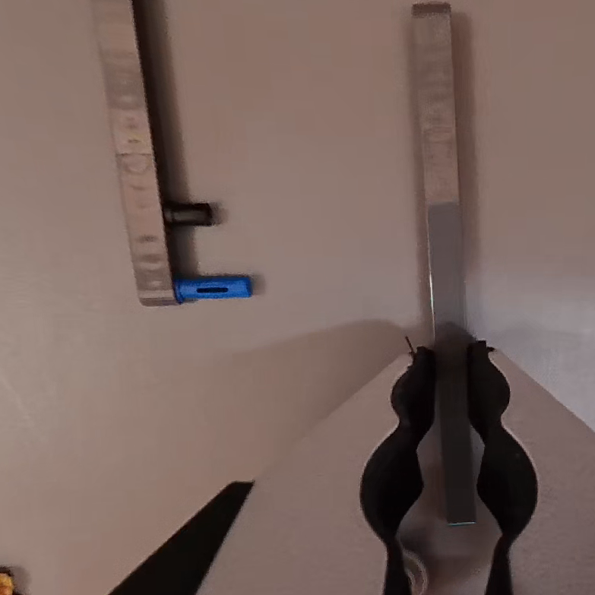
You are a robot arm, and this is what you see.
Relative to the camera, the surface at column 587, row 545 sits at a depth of 7.2 centimeters.
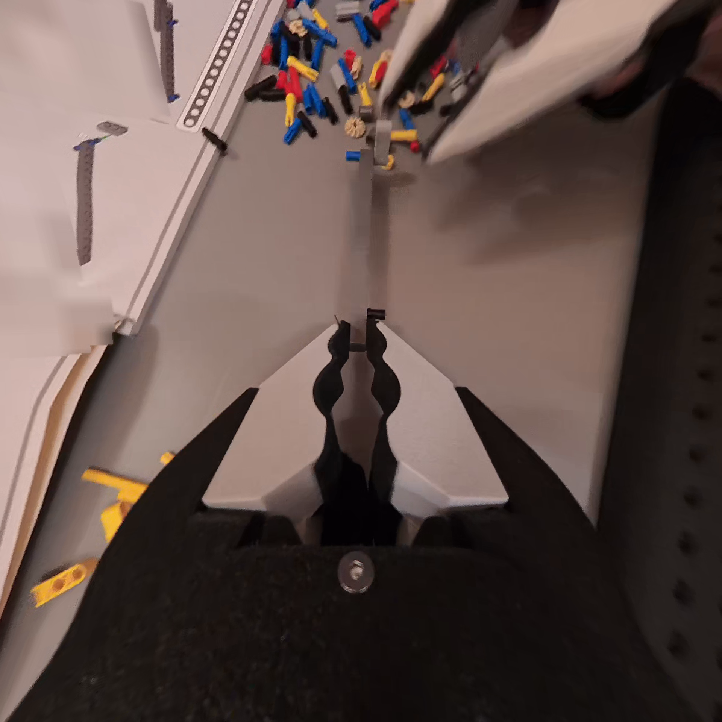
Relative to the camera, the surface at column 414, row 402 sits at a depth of 9.0 centimeters.
